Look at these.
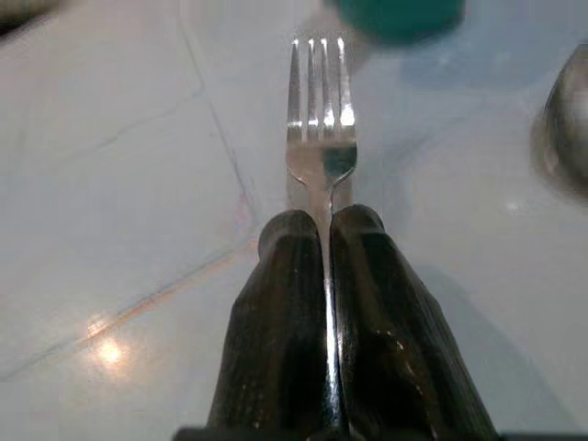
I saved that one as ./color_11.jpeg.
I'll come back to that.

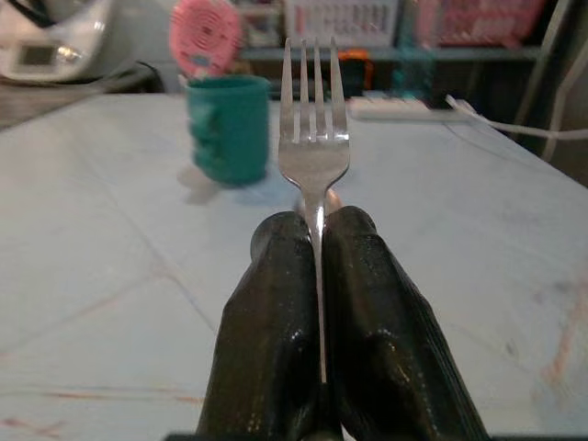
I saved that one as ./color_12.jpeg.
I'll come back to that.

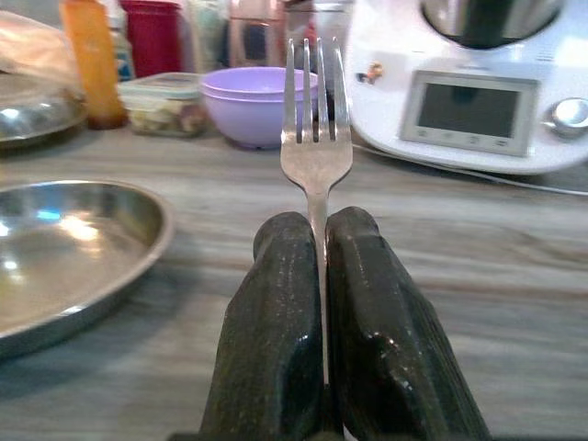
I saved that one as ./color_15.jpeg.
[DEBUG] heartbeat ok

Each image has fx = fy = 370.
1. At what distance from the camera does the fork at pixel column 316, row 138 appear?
About 12.8 centimeters
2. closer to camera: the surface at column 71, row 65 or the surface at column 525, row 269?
The surface at column 525, row 269
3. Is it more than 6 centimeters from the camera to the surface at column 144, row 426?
Yes
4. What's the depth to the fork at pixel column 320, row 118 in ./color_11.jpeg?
About 13.7 centimeters
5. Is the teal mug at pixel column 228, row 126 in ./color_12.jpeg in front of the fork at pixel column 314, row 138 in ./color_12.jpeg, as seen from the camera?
No
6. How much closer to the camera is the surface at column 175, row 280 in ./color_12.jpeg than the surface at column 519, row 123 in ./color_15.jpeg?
9.8 centimeters
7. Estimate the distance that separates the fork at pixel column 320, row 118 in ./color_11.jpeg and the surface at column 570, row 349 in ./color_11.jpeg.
About 10.0 centimeters
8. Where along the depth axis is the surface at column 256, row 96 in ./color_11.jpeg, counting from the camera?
About 19.2 centimeters
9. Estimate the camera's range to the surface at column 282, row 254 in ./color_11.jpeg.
About 7.5 centimeters
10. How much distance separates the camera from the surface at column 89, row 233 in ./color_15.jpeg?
About 23.4 centimeters
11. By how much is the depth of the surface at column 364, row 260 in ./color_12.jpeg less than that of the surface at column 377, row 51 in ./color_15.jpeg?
33.1 centimeters
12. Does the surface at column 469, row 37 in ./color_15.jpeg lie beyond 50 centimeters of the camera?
No
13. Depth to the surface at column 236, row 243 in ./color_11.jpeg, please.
About 12.7 centimeters
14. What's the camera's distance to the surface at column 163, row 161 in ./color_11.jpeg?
About 17.1 centimeters
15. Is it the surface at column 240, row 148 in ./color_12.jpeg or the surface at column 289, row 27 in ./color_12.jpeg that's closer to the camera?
The surface at column 240, row 148 in ./color_12.jpeg
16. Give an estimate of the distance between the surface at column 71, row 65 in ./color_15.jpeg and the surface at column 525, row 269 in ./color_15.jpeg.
About 52.8 centimeters
